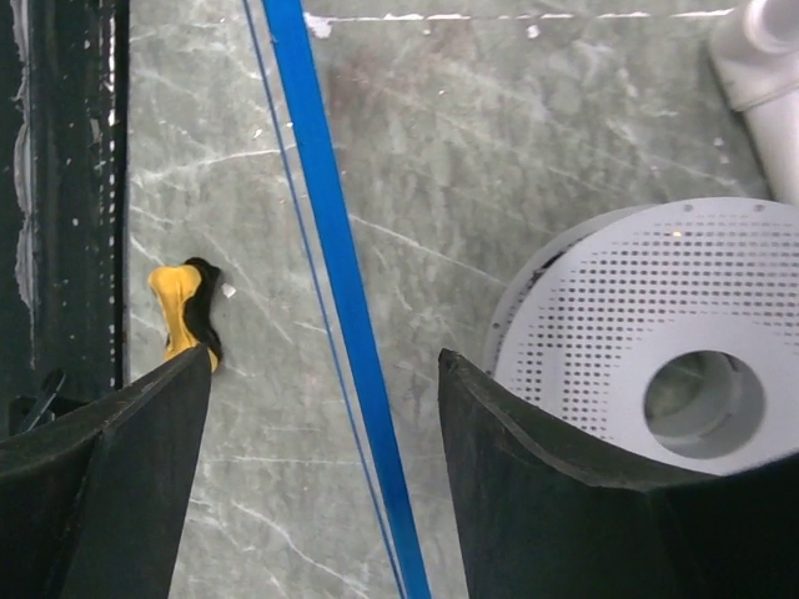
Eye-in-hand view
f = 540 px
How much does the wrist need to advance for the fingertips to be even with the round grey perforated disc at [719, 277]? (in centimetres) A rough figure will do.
9 cm
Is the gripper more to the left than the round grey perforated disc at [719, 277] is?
yes
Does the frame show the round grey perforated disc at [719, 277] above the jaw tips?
yes
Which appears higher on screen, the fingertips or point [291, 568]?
the fingertips
